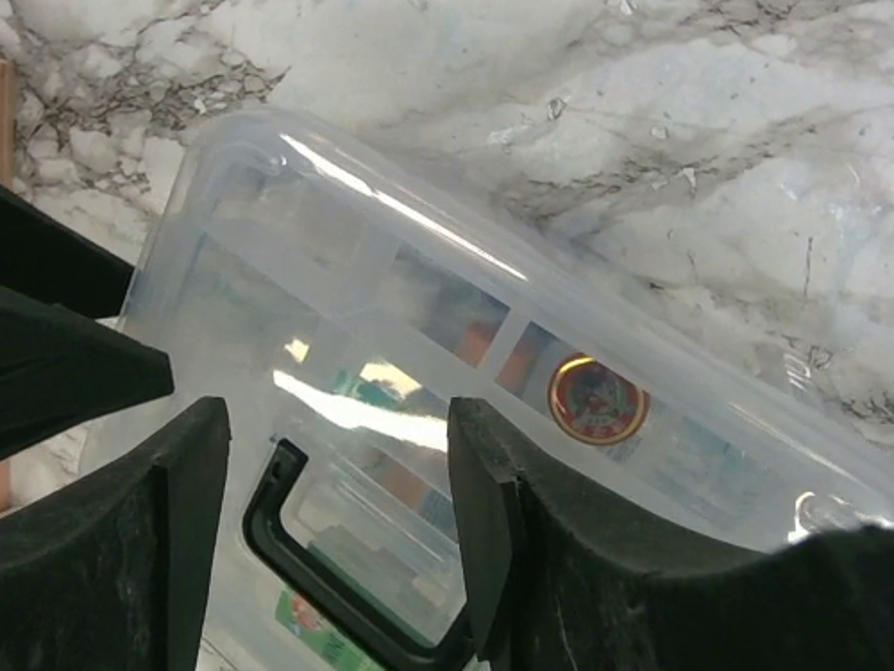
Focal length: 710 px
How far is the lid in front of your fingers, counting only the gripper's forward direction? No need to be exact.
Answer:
Roughly 5 cm.
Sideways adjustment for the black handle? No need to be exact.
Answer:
2 cm to the right or so.
